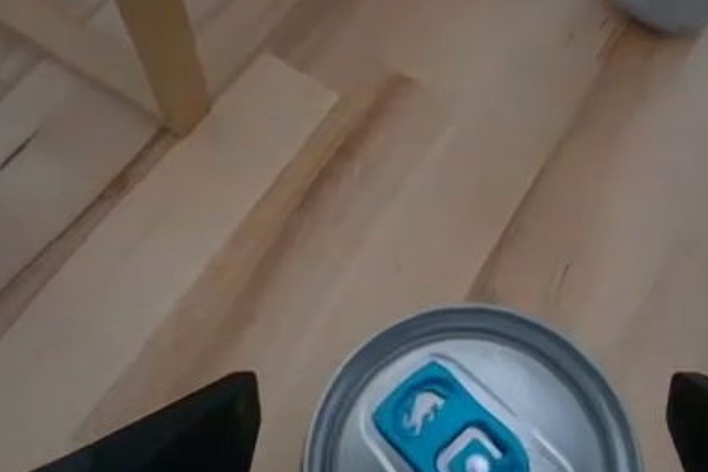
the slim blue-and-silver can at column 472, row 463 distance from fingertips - 1.9 cm.
